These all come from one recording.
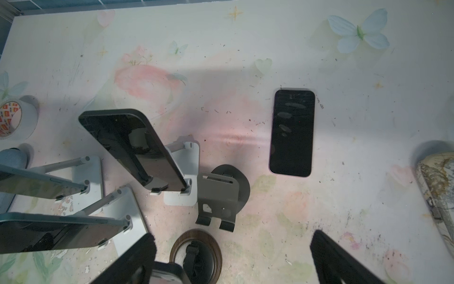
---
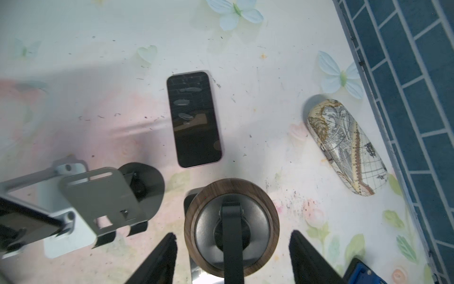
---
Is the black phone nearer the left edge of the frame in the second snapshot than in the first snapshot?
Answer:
yes
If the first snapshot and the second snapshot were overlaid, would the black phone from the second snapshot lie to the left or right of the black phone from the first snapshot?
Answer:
left
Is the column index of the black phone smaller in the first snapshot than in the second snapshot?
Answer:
no
